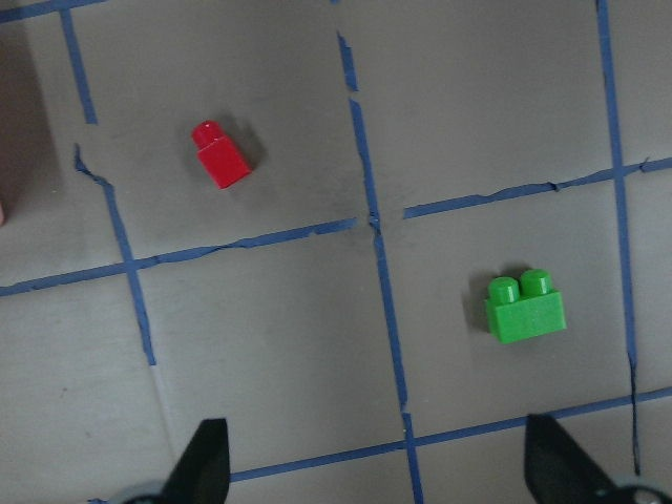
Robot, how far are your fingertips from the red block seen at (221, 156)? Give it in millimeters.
317 mm
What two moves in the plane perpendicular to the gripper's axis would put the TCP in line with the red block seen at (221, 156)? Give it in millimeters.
left by 114 mm and up by 110 mm
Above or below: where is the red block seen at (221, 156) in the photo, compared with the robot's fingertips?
above
